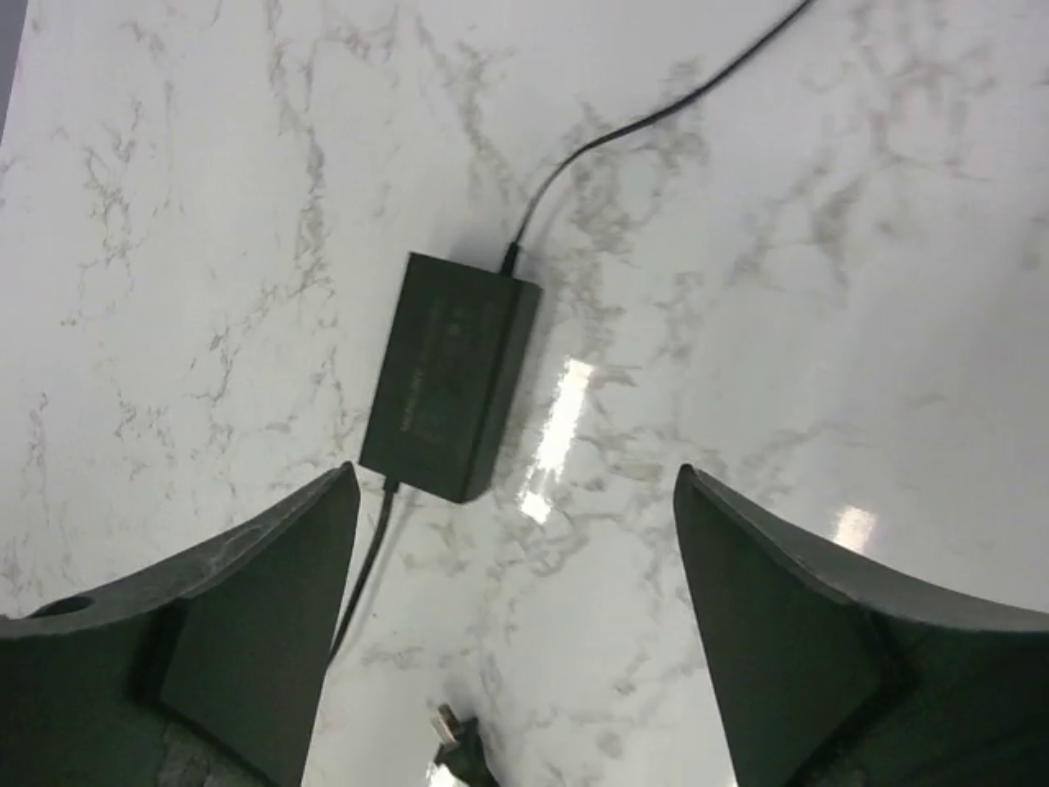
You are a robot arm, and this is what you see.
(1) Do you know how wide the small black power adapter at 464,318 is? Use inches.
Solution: 2.5 in
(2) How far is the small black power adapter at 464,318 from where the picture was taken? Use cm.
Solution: 28.5 cm
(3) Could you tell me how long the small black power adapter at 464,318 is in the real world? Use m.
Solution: 0.104 m
